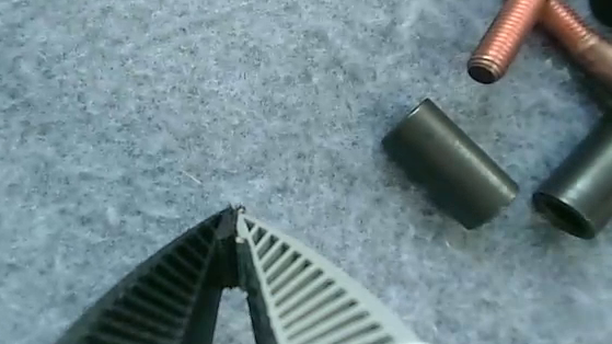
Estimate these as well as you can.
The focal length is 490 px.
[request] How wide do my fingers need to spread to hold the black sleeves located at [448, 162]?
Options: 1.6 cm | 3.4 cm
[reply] 1.6 cm
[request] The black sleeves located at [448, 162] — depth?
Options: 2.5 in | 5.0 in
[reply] 5.0 in
